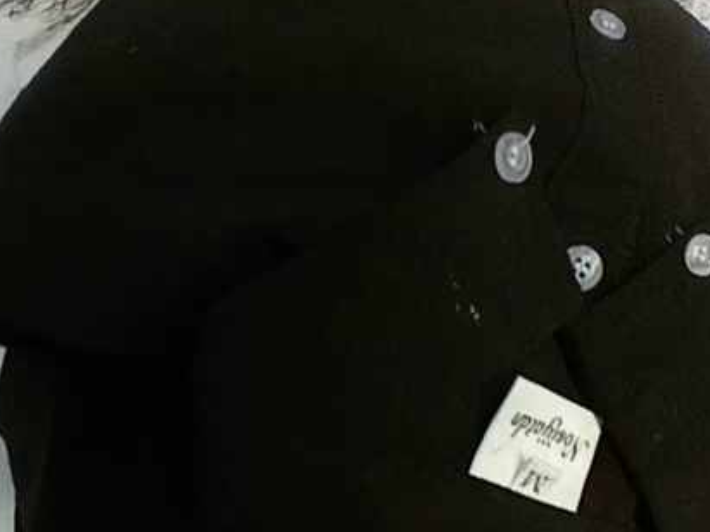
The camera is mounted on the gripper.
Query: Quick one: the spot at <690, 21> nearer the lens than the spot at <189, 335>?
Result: No
